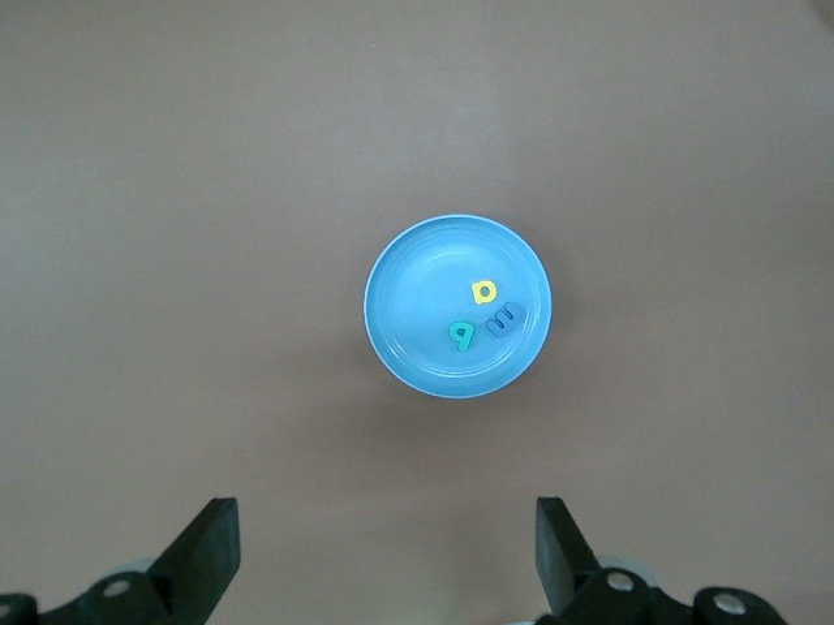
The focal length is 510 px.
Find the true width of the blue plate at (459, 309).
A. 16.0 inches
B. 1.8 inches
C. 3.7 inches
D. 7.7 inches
D
